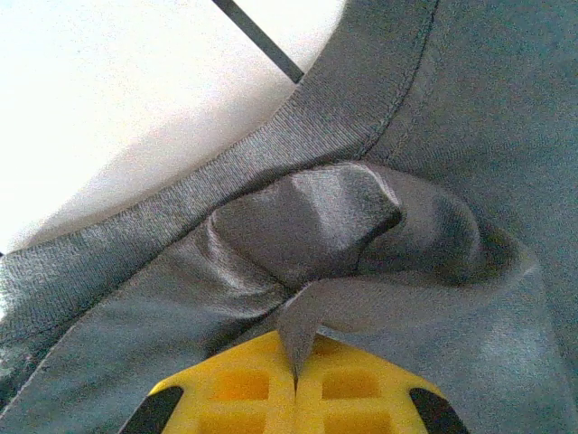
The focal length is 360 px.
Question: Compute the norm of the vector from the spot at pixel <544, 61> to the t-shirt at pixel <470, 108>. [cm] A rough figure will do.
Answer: 3

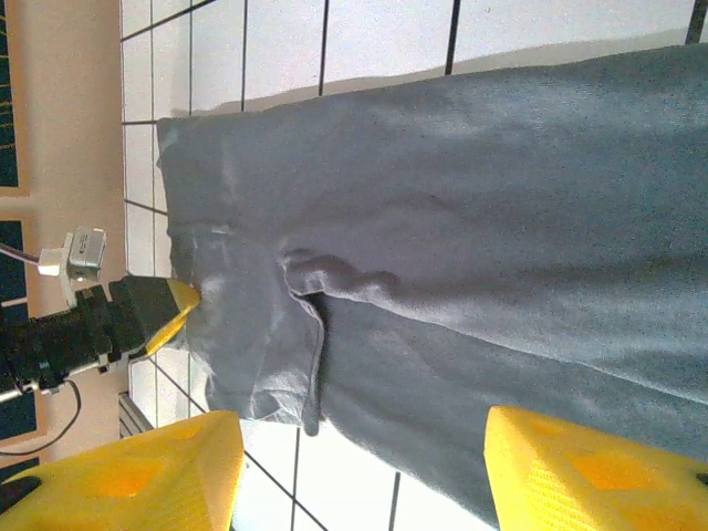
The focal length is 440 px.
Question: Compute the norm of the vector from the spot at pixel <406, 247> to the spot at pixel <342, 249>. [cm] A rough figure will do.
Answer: 5

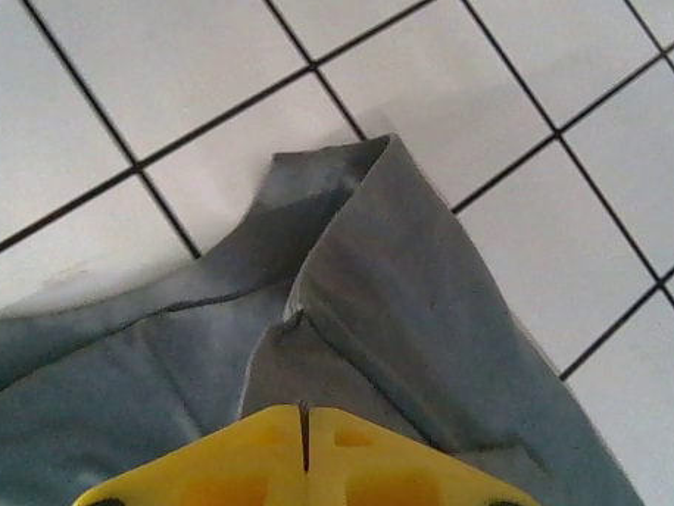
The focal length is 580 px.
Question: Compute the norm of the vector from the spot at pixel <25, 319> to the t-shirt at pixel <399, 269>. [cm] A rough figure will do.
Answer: 16

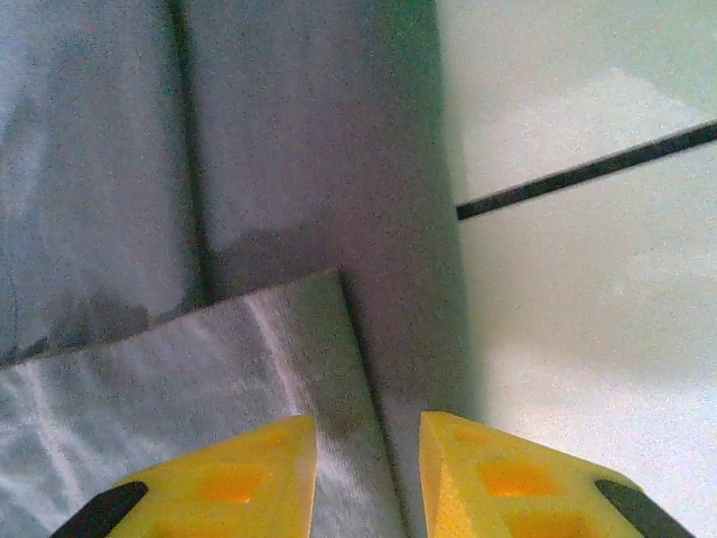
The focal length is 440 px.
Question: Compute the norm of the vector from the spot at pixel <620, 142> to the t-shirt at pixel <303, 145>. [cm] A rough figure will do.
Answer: 9

